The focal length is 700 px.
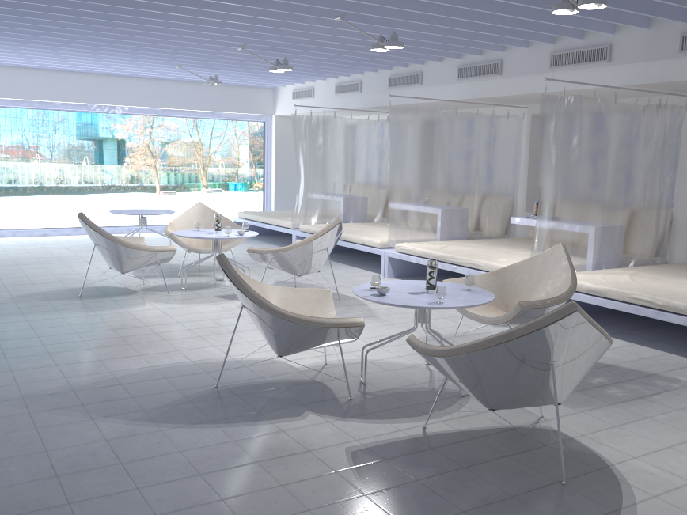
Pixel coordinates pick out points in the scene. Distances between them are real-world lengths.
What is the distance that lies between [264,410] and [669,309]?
9.57 ft

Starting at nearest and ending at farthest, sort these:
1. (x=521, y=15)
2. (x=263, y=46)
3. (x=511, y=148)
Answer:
(x=521, y=15)
(x=263, y=46)
(x=511, y=148)

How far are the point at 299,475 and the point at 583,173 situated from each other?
4163 mm

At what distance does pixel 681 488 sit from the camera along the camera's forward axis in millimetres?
2817

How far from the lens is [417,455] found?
3.09 metres

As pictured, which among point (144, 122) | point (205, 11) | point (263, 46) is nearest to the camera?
point (205, 11)

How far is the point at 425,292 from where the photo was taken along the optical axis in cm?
407

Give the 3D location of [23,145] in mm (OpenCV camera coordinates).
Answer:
(-5365, -1870, 11936)

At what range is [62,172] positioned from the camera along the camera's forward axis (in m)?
12.3

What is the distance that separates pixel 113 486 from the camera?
2.75 metres

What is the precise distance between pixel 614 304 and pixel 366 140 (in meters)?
5.52

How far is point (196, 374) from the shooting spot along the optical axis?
418 centimetres

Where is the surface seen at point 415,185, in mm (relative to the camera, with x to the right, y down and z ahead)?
(807, -801, 7805)

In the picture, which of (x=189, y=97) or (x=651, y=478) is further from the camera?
(x=189, y=97)

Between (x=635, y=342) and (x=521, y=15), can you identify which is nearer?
(x=635, y=342)

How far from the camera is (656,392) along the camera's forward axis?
4.02 m

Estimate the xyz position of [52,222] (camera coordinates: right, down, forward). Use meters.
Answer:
(-5.05, -0.60, 12.32)

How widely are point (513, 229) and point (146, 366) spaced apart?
5561mm

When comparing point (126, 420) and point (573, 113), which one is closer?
point (126, 420)

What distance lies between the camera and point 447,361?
117 inches

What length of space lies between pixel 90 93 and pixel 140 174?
2.48 meters

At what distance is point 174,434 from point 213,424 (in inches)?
8.1

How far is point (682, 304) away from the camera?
4679mm
